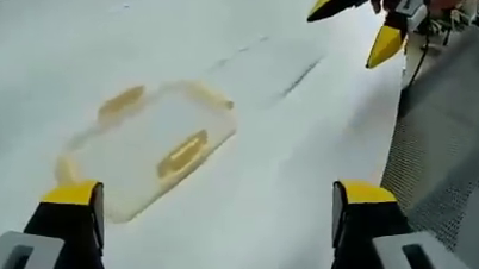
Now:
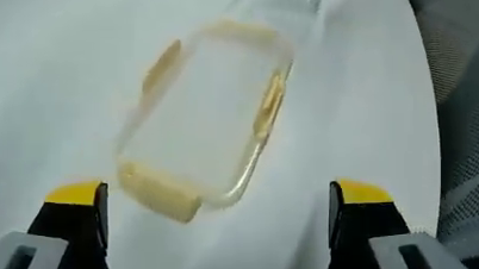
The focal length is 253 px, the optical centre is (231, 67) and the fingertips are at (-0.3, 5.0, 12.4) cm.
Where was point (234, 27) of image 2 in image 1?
[195, 89]
